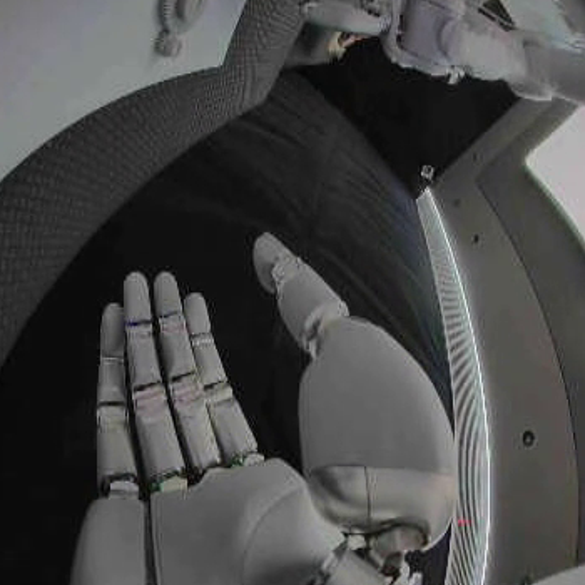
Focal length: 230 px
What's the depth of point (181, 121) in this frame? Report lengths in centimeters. The camera is 29.3 centimeters from point (181, 121).
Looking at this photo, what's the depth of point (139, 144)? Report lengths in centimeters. Estimated at 22.4 centimeters.
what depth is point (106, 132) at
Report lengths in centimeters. It's 15.6 centimeters away.
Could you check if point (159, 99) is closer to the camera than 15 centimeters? no
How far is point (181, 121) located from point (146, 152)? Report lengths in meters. approx 0.080 meters
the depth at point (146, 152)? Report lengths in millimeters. Depth: 249 millimeters.
